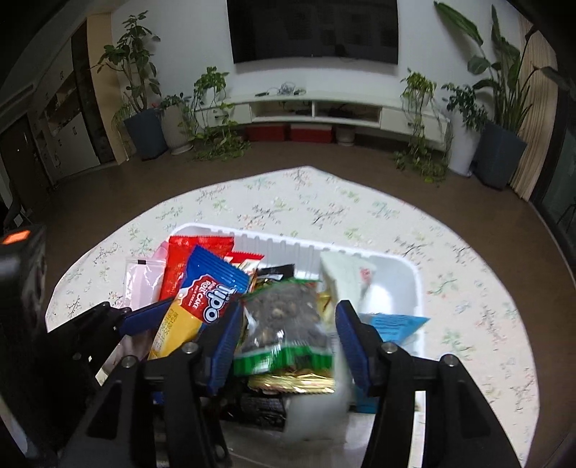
Prompt: Is there a white pack in this image? Reply YES or NO.
Response: YES

Prompt: Give the pixel coordinates of a light blue pack. Not visible? Then just say absent.
Response: (392, 324)

Prompt: How far off is pixel (270, 292) from whoever took this picture (inches)? Digits only.
Response: 5.9

Prompt: What's the range from the camera to pixel (294, 189) (inches)? Digits only.
Response: 13.6

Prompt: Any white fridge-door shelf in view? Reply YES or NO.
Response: NO

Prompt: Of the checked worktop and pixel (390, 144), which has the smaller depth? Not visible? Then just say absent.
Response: absent

Prompt: The white TV shelf at (317, 104) — depth (inches)? Digits only. Not visible? Then just say absent.
Response: 57.7

